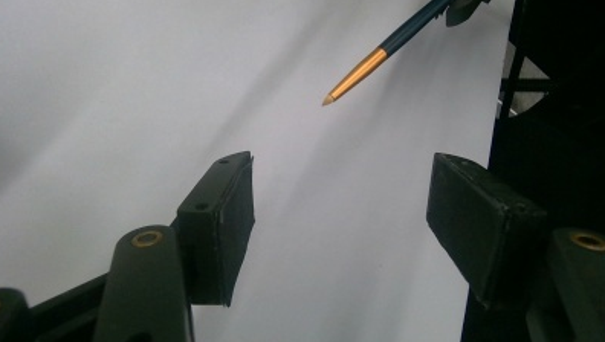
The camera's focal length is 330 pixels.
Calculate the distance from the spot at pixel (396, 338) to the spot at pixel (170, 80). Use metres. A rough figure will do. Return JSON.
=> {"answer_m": 0.20}
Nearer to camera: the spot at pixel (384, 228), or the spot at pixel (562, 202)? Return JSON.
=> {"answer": "spot at pixel (384, 228)"}
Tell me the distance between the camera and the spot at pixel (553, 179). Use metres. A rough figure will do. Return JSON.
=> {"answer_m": 0.25}
